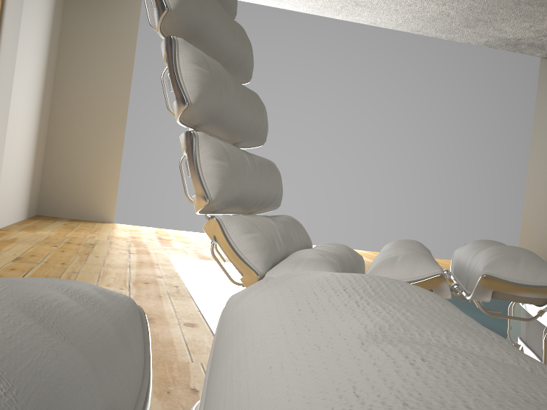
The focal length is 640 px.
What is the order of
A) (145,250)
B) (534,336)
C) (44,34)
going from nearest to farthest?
1. (534,336)
2. (145,250)
3. (44,34)

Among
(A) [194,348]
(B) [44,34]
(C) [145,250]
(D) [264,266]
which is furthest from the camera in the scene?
(B) [44,34]

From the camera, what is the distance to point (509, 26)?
644 centimetres

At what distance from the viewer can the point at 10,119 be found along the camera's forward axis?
4265mm

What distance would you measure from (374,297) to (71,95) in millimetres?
6480

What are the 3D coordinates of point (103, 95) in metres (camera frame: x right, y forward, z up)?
(-1.69, 6.35, 1.10)

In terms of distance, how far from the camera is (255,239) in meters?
1.02

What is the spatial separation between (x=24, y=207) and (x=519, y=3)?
4706mm

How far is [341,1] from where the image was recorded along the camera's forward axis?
20.6ft

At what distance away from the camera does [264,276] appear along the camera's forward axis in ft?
3.33

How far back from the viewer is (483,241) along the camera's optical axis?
1.28m

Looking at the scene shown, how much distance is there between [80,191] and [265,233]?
5603 millimetres

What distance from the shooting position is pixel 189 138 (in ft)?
3.34

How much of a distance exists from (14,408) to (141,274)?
291cm

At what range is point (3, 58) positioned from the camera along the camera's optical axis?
13.7 feet

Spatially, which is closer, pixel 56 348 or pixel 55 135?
pixel 56 348

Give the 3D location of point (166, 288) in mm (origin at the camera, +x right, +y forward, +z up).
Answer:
(-454, 2713, -351)

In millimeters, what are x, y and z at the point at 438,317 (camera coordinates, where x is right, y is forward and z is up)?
(52, 203, -35)

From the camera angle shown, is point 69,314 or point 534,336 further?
point 534,336

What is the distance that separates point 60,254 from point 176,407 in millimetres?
2327

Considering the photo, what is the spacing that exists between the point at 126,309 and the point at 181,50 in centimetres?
74

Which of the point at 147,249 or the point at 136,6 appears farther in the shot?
the point at 136,6

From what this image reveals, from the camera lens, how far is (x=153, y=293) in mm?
2528
